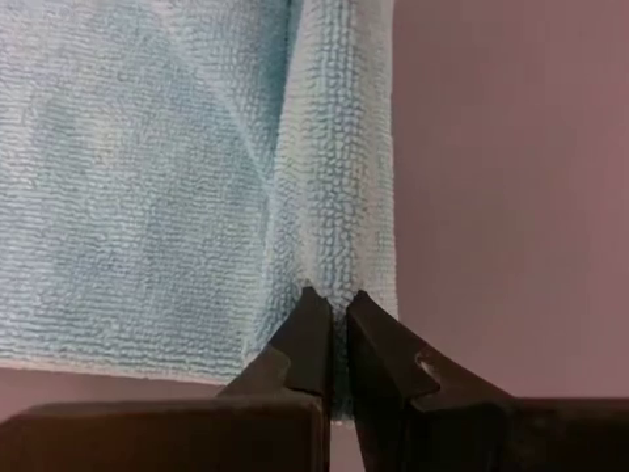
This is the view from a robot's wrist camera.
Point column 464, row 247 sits 13.7 centimeters from the camera.
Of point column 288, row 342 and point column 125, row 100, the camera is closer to point column 288, row 342.
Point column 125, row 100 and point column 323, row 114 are 6.7 centimeters apart.
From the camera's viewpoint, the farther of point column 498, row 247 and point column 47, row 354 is point column 498, row 247.
